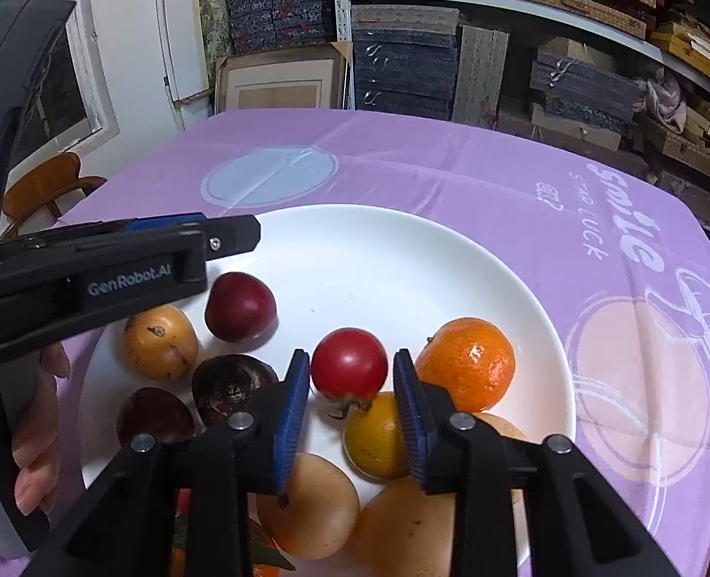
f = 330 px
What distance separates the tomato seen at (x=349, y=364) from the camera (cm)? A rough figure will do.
12 centimeters
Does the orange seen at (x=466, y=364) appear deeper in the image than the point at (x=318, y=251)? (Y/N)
N
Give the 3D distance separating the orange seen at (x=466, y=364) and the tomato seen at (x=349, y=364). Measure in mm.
47 millimeters
